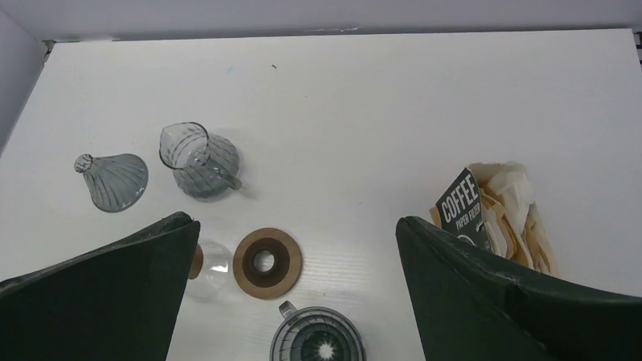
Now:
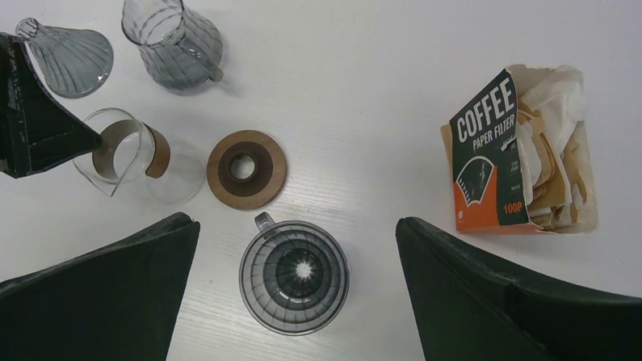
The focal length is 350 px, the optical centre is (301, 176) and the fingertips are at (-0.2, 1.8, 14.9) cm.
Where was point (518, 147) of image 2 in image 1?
[486, 229]
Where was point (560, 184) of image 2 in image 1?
[523, 258]
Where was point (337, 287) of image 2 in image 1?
out of view
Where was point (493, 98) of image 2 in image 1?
[462, 188]
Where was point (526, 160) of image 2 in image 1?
[495, 239]
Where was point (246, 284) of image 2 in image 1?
out of view
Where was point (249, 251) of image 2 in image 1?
[277, 338]
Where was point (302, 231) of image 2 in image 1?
[320, 315]
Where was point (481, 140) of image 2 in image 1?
[461, 221]
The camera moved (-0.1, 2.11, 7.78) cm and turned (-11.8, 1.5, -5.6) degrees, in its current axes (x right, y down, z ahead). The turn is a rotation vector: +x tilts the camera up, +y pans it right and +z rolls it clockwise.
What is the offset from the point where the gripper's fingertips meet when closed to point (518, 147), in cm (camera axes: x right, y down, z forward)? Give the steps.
Match in image 1: (486, 229)
Lens distortion: small
Without the rotation = (486, 229) rotated by (11.8, -1.5, 5.6) degrees = (469, 173)
Disparity in x = 469 − 518 = -49 px
Pixels from centre = 469 − 301 = 168 px
Depth = (focal length × move right − pixels from centre × move ahead) / disparity = (350 × (-0.1) − 168 × 7.78) / (-49) = (-35 − 1307.04) / (-49) = -1342.04 / (-49) = 27.4 cm
Right of the camera ≈ 17.2 cm
Down from the camera ≈ -2.3 cm
From the fingertips = (right, down, depth) − fingertips = (17.2, -2.3, 27.4) − (-0.2, 1.8, 14.9) = (17.4, -4.1, 12.5) cm
Between the fingers? no
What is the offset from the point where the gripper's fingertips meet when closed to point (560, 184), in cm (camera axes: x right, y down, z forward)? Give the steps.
Match in image 1: (523, 258)
Lens distortion: small
Without the rotation = (523, 258) rotated by (11.8, -1.5, 5.6) degrees = (498, 204)
Disparity in x = 498 − 560 = -62 px
Pixels from centre = 498 − 301 = 197 px
Depth = (focal length × move right − pixels from centre × move ahead) / disparity = (350 × (-0.1) − 197 × 7.78) / (-62) = (-35 − 1532.66) / (-62) = -1567.66 / (-62) = 25.3 cm
Right of the camera ≈ 19.0 cm
Down from the camera ≈ 0.6 cm
From the fingertips = (right, down, depth) − fingertips = (19.0, 0.6, 25.3) − (-0.2, 1.8, 14.9) = (19.2, -1.2, 10.4) cm
Between the fingers? no
